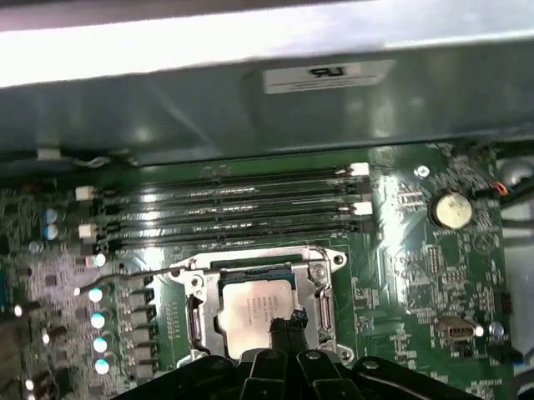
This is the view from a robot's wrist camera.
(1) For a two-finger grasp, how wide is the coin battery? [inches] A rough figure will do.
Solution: Around 1 inch
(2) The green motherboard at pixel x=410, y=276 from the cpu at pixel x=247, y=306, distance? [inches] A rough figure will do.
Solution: Around 4 inches
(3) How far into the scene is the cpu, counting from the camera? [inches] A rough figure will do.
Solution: Around 7 inches
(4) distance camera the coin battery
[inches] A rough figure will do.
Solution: Around 7 inches
